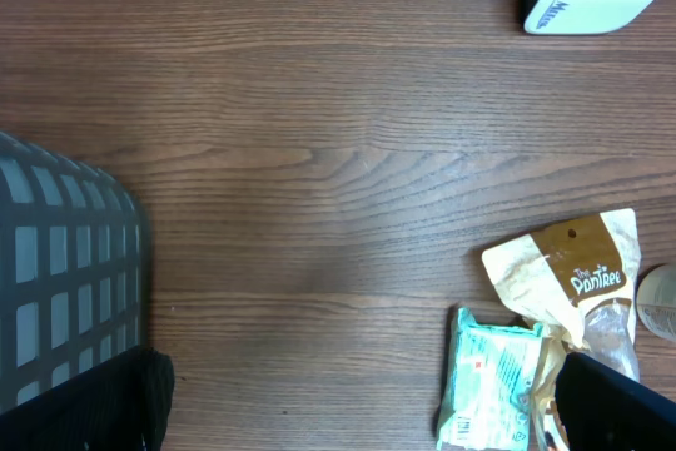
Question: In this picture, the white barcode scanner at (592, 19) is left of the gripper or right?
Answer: right

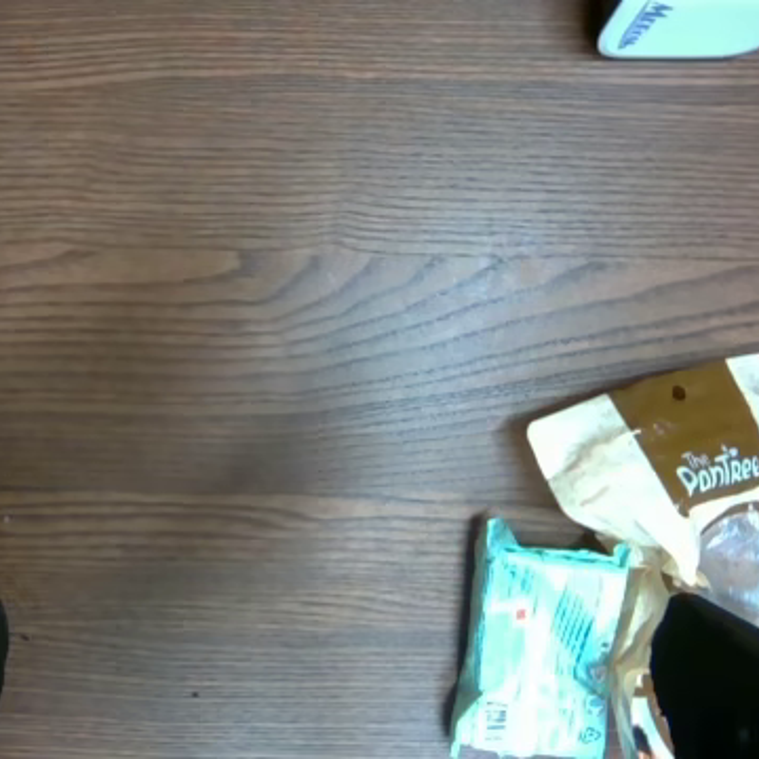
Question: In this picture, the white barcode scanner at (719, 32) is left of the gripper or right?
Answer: right

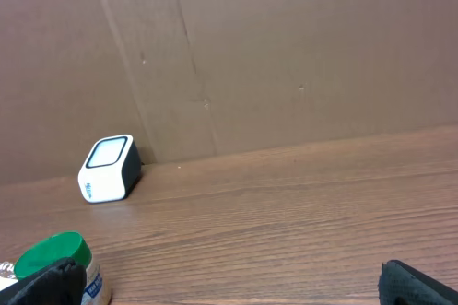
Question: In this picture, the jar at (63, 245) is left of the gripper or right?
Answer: left

